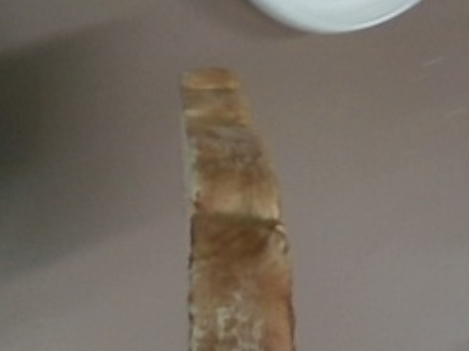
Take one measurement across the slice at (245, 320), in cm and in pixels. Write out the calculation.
Physical span ~ 1.7 cm
Endpoints: (190, 322), (294, 320)
Span in pixels = sqrt((294 - 190)**2 + (322 - 320)**2) = 104 px
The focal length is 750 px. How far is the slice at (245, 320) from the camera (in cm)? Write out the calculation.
Depth = focal length * physical span / span in pixels = 750 * 1.7 / 104 = 12.3 cm
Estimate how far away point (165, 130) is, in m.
0.435
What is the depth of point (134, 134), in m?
0.425
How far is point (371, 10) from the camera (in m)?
0.466
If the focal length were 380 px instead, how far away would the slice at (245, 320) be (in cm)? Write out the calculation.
Depth = focal length * physical span / span in pixels = 380 * 1.7 / 104 = 6.2 cm
